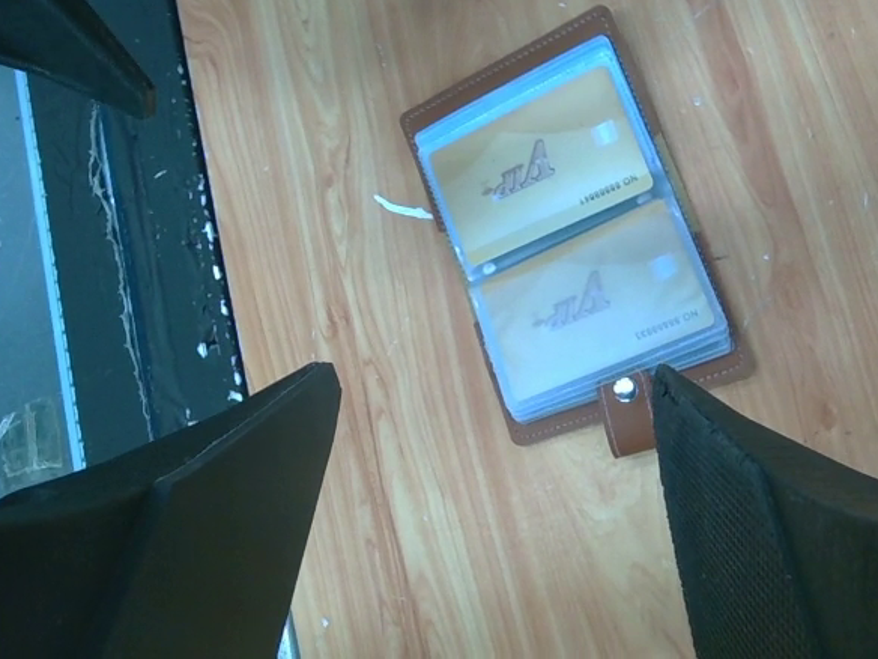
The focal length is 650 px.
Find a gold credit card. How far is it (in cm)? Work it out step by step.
Position in the image: (547, 166)
Edges: (442, 208), (631, 125)
Apparent span = sqrt((631 - 442)^2 + (208 - 125)^2) = 206 px
Physical span ≈ 8.7 cm
Depth = focal length * physical span / apparent span = 650 * 8.7 / 206 = 27.5 cm
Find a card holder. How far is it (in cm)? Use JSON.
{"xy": [498, 95], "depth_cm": 27.4}
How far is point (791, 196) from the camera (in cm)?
24.8
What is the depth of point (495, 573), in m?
0.280
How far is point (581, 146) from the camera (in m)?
0.262
